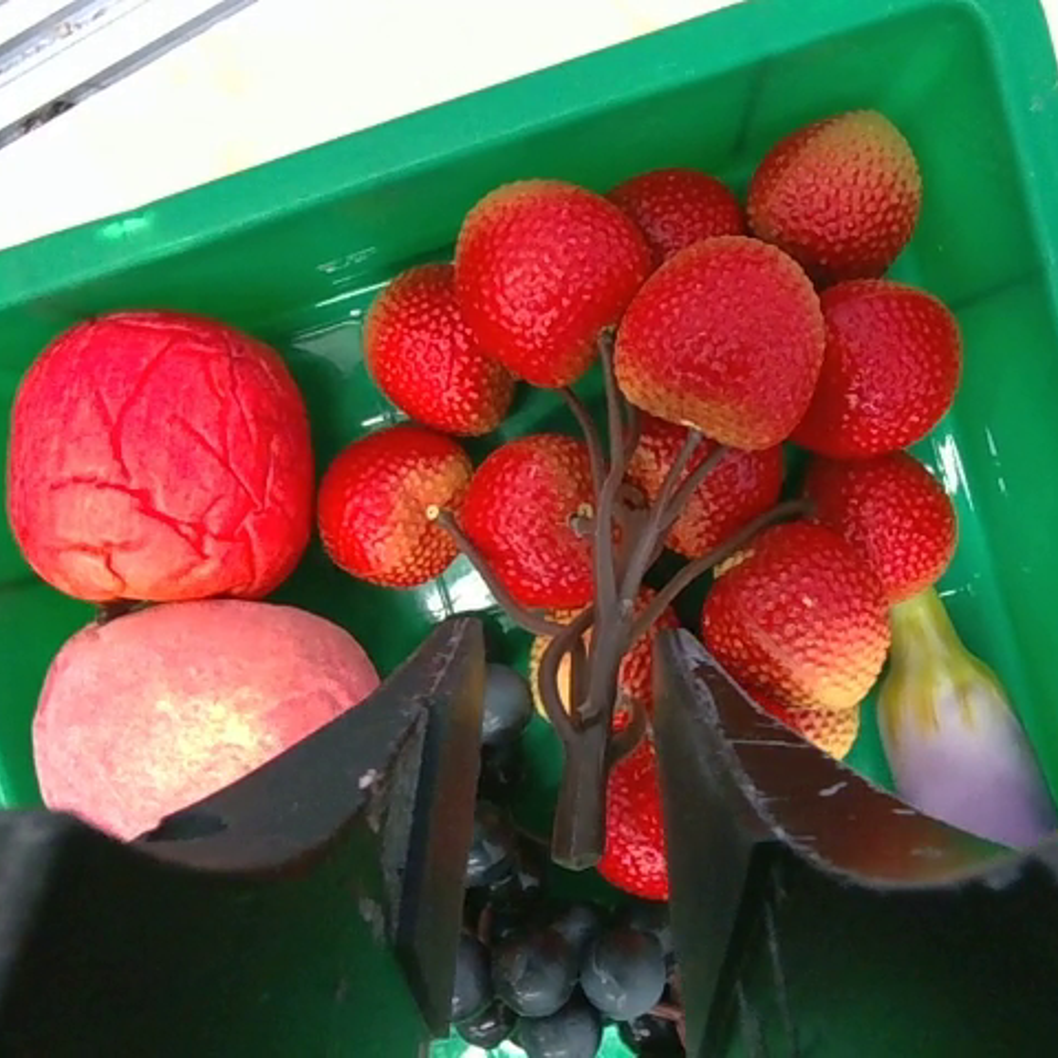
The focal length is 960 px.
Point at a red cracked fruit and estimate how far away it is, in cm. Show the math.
Position in the image: (159, 452)
Edge pixels: (159, 311), (159, 600)
Size in the image = 600 - 311 = 289 px
Actual size ≈ 5.9 cm
Depth = focal length × actual size / size in the image = 960 × 5.9 / 289 = 19.6 cm
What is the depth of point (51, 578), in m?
0.192
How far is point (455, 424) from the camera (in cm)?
21.5
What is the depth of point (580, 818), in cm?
12.7
